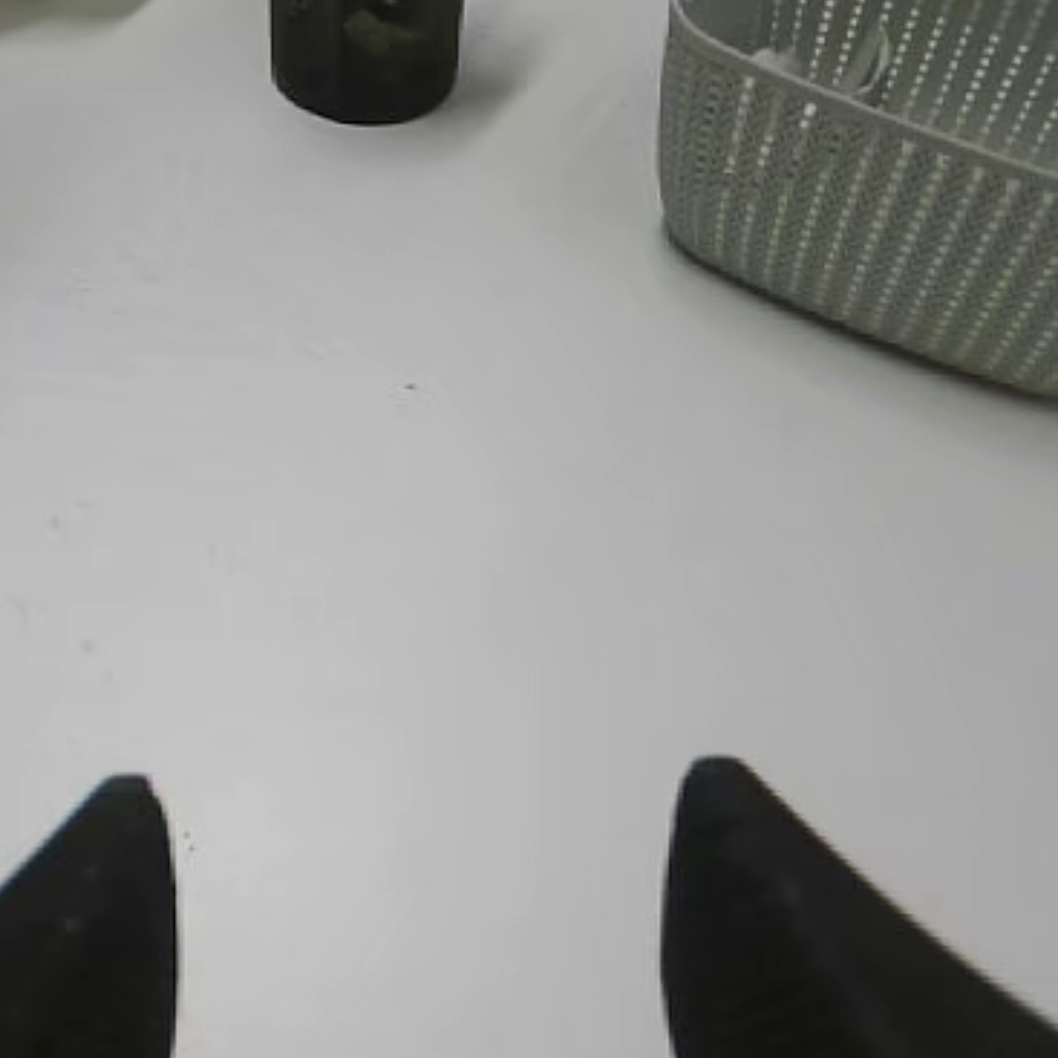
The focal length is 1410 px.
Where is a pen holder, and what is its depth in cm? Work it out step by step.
Pixel: (364, 15)
Endpoints: (269, 36), (459, 36)
Span in the image = 459 - 269 = 190 px
Physical span ≈ 7.5 cm
Distance from the camera = focal length × physical span / span in the image = 1410 × 7.5 / 190 = 55.7 cm
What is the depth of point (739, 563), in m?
0.438
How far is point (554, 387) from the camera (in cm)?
48.1
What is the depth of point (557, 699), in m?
0.402
